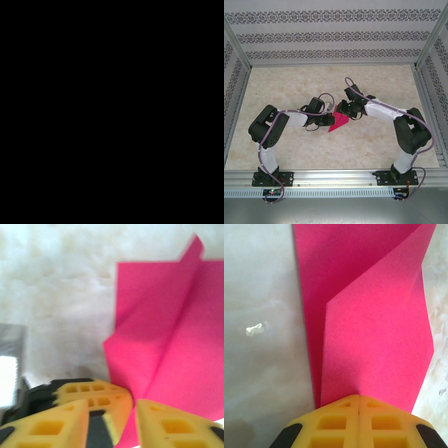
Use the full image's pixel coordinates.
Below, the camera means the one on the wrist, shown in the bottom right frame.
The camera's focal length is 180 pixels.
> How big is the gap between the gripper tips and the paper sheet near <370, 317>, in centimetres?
4.6 cm
